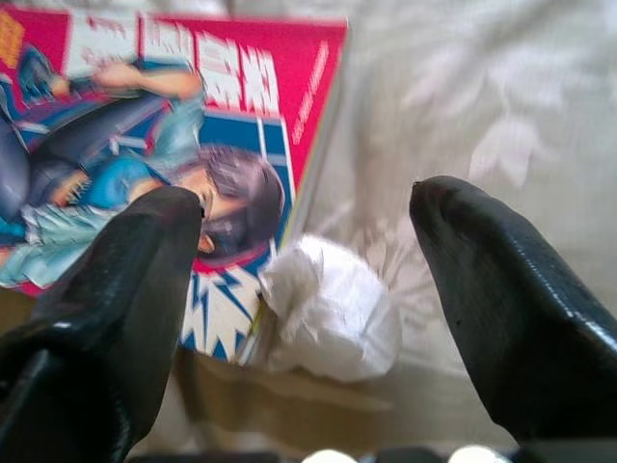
Input: Which sits in front relative to the camera, the colourful comic book seen at <145, 145> or the white crumpled paper ball seen at <333, 310>?
Output: The white crumpled paper ball
Input: Depth-wise, which is further back, the point at <166, 367> or the point at <204, 136>?
Output: The point at <204, 136>
Input: depth from camera for the point at <234, 361>
Roughly is fine.
Output: 13 cm
Input: Depth of the point at <287, 326> from the viewer? Roughly is fine.
Output: 13 cm
Input: What depth does the camera see the point at <211, 435> at? Roughly is fine.
Output: 16 cm
Input: What's the z-distance of the point at <499, 125> from the camera? Roughly is fine.
Output: 16 cm
Input: Let me know the depth of the point at <386, 373>. Roughly is fine.
Output: 13 cm
